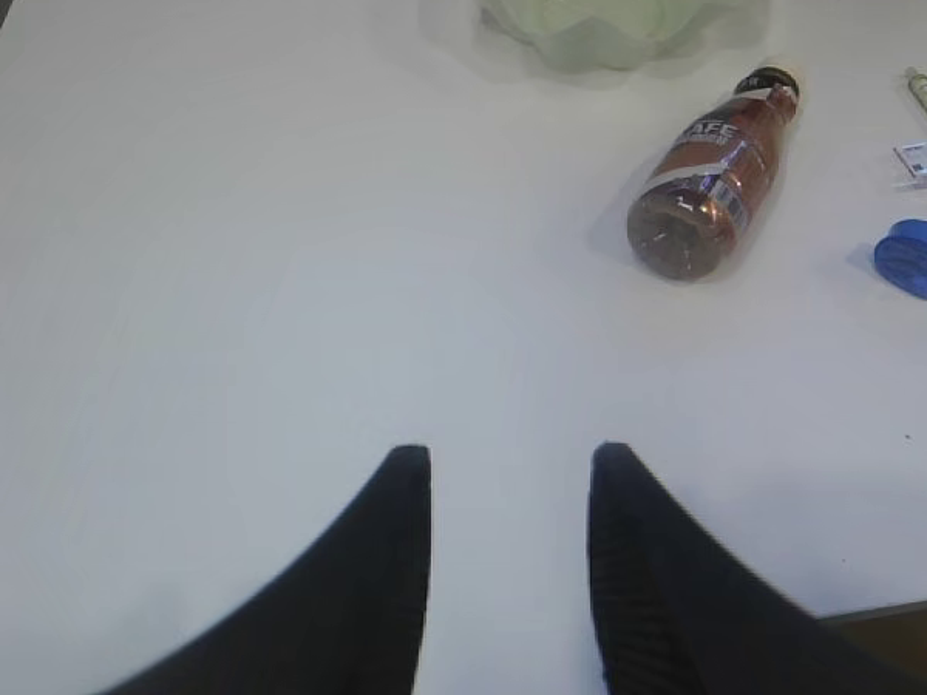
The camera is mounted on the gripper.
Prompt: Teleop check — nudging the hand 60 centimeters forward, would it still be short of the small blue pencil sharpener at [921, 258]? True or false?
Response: False.

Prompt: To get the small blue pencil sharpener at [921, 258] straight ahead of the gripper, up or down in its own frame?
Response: Down.

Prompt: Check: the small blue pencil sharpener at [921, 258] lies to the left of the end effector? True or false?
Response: False.

